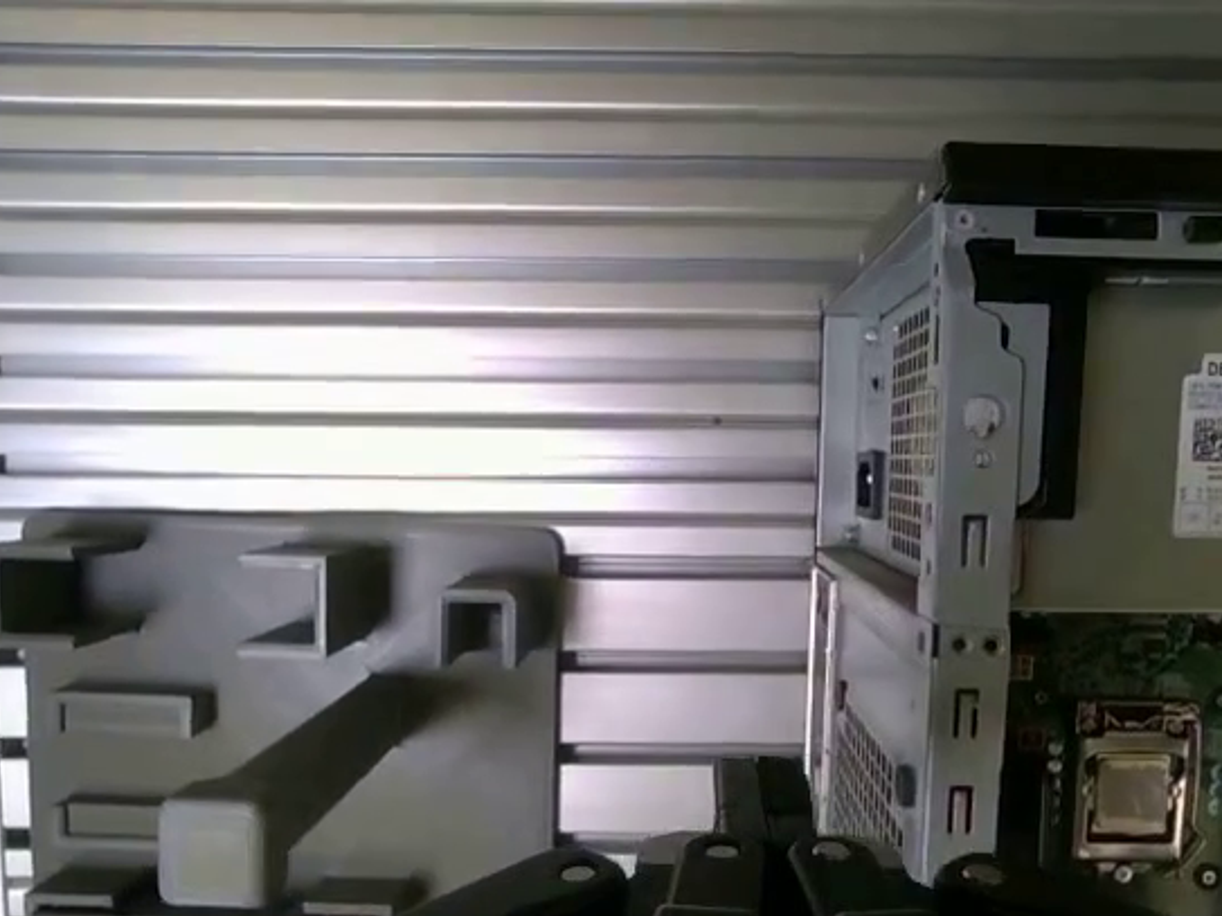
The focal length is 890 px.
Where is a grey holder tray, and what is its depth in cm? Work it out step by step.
Location: (374, 662)
Edges: (32, 764), (554, 764)
Size in the image = 554 - 32 = 522 px
True size ≈ 21.6 cm
Distance from the camera = focal length · true size / size in the image = 890 · 21.6 / 522 = 36.8 cm
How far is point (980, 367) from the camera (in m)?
0.188
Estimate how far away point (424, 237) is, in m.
0.349
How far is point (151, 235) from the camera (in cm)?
35.0
